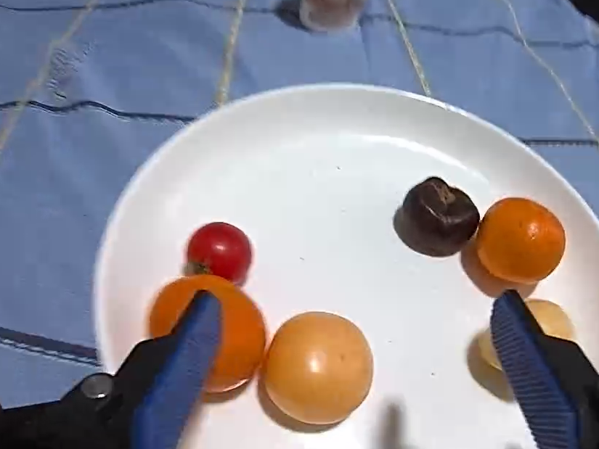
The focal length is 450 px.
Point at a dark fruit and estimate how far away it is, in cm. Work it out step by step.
Position in the image: (436, 218)
Edge pixels: (403, 201), (471, 238)
Apparent size = sqrt((471 - 403)^2 + (238 - 201)^2) = 77 px
Real size ≈ 4.0 cm
Distance = focal length * real size / apparent size = 450 * 4.0 / 77 = 23.4 cm
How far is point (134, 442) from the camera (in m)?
0.061
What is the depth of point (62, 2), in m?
0.351
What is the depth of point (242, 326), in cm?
14.9
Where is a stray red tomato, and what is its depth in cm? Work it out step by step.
Position in the image: (218, 248)
Edge pixels: (188, 243), (251, 258)
Apparent size = sqrt((251 - 188)^2 + (258 - 243)^2) = 65 px
Real size ≈ 2.7 cm
Distance = focal length * real size / apparent size = 450 * 2.7 / 65 = 18.7 cm
